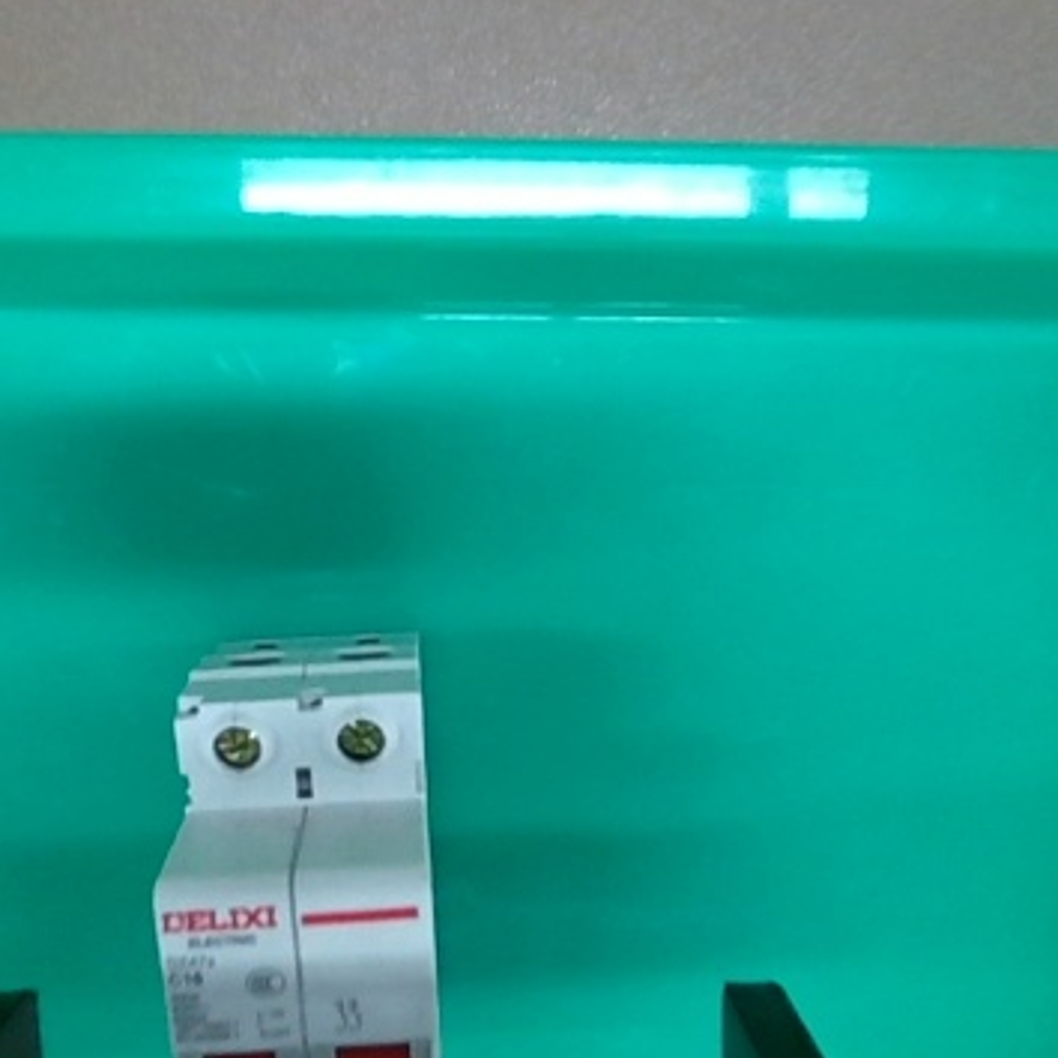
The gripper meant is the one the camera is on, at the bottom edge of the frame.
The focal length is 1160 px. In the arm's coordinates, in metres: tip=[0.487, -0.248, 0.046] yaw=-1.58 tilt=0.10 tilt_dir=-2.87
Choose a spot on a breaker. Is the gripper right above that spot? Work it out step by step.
Breaker: at (306, 916)
Going straight down, the gripper lands at: (381, 1008)
Offset right in the image ~ -0.009 m
Offset up in the image ~ 0.020 m
Image right, in the arm's axes = (cos(yaw), sin(yaw)) = (cos(-1.58), sin(-1.58)) = (-0.009, -1.000)
Image up, in the arm's axes = (-sin(yaw), cos(yaw)) = (1.000, -0.009)
Move = offset right * image right + offset up * image up = -0.009 * (-0.009, -1.000) + 0.020 * (1.000, -0.009) = (0.020, 0.009) m
Goal = tip + move = (0.487, -0.248) + (0.020, 0.009) = (0.507, -0.239) m
Distance to move = sqrt(0.020**2 + 0.009**2) = 0.022 m
Lined up (within 0.02 m)? 0.022 >= 0.02, so no
